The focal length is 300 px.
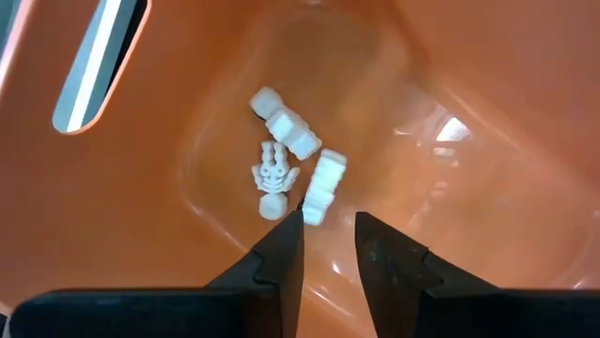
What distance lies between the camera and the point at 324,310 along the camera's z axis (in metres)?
0.150

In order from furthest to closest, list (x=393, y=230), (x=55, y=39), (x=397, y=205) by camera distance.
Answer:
1. (x=397, y=205)
2. (x=393, y=230)
3. (x=55, y=39)

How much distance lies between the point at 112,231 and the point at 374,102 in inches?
4.52

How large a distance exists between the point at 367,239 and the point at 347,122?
0.190 ft

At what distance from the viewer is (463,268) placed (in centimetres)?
13.6

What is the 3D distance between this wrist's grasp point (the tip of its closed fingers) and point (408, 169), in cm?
4.6

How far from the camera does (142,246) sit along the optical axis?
0.400 feet

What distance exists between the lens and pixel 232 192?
144 millimetres

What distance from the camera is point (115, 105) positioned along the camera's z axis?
0.316 feet

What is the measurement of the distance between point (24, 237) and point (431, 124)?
145mm

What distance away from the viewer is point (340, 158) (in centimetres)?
12.4

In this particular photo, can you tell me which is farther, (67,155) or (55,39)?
(67,155)

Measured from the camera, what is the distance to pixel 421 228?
0.443 feet

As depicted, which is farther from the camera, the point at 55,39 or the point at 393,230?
the point at 393,230

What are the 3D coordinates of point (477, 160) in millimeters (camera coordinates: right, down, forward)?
(72, -5, 125)

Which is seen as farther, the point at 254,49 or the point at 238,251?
the point at 238,251

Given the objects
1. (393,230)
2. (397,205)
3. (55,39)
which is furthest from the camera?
(397,205)

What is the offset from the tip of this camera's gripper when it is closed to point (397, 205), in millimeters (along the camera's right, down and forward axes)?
(32, -4, 25)

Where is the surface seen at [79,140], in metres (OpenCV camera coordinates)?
(-0.068, -0.010, 0.092)

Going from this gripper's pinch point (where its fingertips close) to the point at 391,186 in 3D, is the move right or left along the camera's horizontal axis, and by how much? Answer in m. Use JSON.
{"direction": "right", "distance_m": 0.029}

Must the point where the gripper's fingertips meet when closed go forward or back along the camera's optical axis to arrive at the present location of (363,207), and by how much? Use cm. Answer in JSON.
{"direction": "forward", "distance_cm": 2.7}

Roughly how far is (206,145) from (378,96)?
8.0 cm

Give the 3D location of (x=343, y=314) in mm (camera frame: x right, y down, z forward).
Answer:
(20, 70, 148)

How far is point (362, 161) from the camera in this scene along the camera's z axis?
5.22 inches

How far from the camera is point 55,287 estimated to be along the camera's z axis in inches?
3.69

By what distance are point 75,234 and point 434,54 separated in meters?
0.143

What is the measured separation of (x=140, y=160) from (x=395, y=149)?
0.105 m
